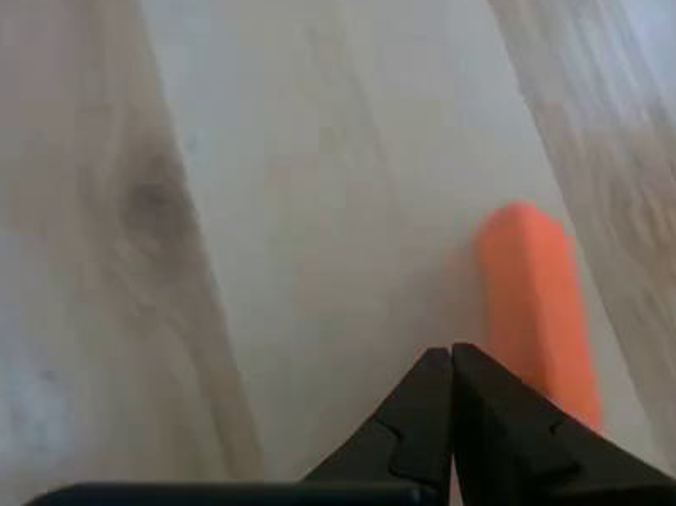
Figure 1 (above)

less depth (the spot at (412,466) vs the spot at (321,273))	spot at (412,466)
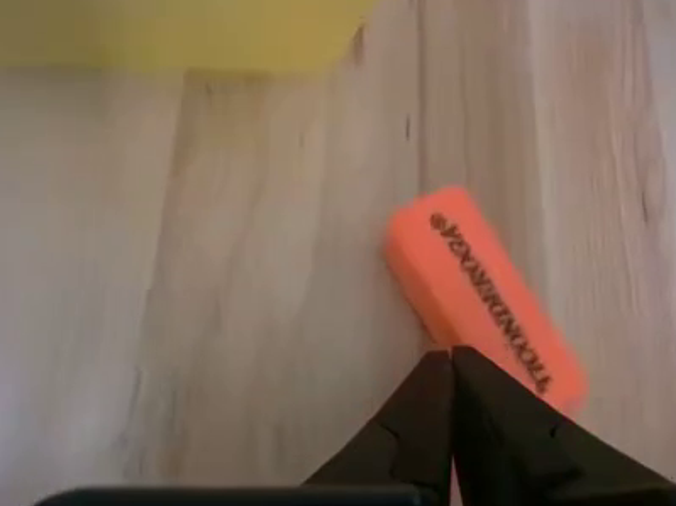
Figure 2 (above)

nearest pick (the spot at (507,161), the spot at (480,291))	spot at (480,291)
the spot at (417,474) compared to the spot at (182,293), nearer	spot at (417,474)
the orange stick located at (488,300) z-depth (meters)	0.109
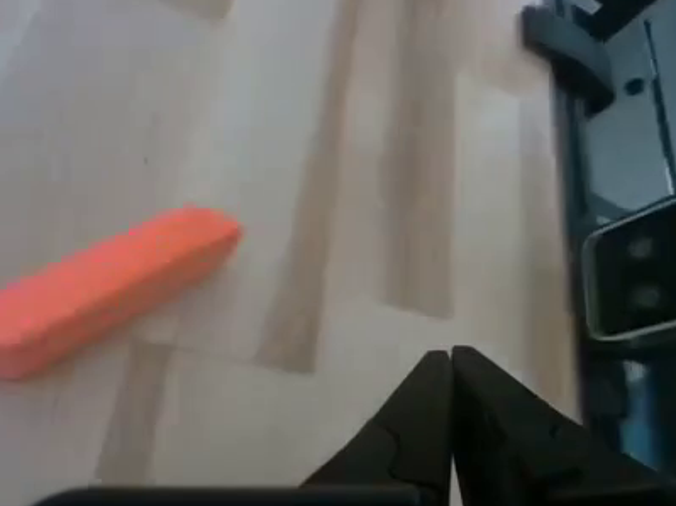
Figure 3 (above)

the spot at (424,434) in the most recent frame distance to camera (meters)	0.067
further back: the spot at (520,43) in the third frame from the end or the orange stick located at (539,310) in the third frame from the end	spot at (520,43) in the third frame from the end
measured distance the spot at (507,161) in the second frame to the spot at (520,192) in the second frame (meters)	0.009
